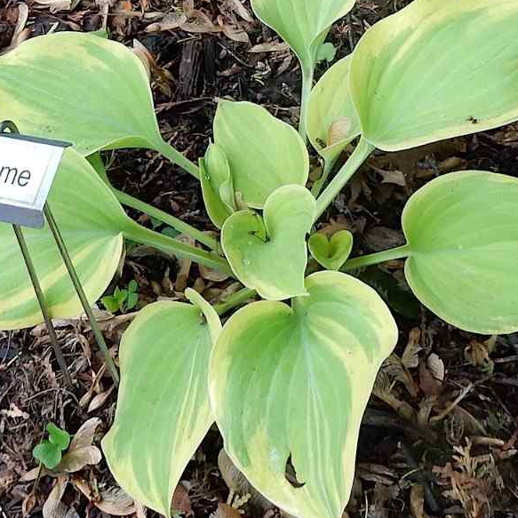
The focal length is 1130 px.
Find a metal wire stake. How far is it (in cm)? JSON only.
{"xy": [81, 292], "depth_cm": 56.4}
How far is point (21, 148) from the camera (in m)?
0.483
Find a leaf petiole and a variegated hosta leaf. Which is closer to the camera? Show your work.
Leaf petiole: pixel (174, 246), depth: about 64.3 cm
Variegated hosta leaf: pixel (301, 392), depth: about 56.8 cm
Compare the depths: 56.8 < 64.3
Answer: variegated hosta leaf
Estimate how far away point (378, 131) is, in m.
0.609
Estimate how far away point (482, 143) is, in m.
0.742
